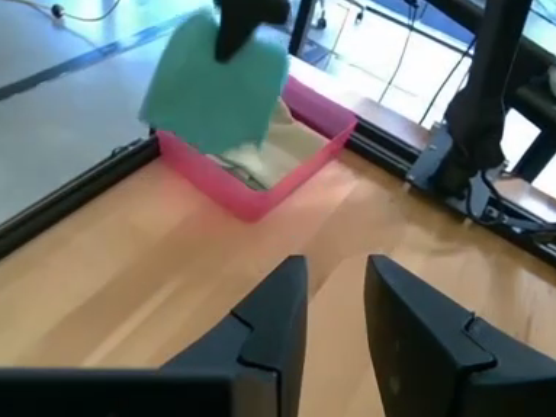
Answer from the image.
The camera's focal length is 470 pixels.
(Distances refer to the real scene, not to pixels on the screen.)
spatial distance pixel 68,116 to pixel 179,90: 1666 mm.
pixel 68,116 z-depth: 1952 mm.
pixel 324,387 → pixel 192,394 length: 484 mm.
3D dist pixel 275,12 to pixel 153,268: 307 mm.
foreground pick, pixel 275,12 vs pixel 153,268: Pixel 275,12.
